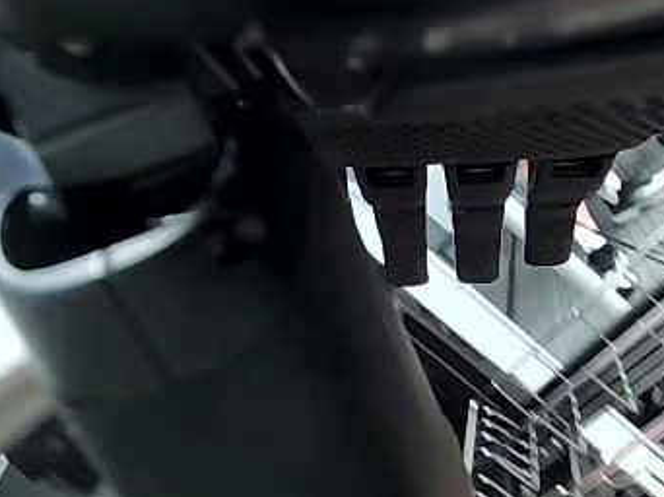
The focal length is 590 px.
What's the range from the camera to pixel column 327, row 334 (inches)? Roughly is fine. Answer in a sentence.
The image puts pixel column 327, row 334 at a depth of 2 inches.
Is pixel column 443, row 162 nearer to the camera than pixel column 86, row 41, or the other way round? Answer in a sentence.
For pixel column 86, row 41 versus pixel column 443, row 162, closer to the camera is pixel column 86, row 41.
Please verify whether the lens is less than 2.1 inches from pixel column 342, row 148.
no
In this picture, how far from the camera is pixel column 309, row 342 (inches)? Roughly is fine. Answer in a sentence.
Pixel column 309, row 342 appears at a camera distance of 2 inches.
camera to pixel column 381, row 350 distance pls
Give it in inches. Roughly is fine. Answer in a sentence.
The z-distance from the camera to pixel column 381, row 350 is 2 inches.
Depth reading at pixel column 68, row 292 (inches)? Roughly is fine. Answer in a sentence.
The depth of pixel column 68, row 292 is 2 inches.
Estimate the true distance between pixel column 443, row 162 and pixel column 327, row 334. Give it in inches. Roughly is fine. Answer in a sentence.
The actual distance between pixel column 443, row 162 and pixel column 327, row 334 is close to 2 inches.
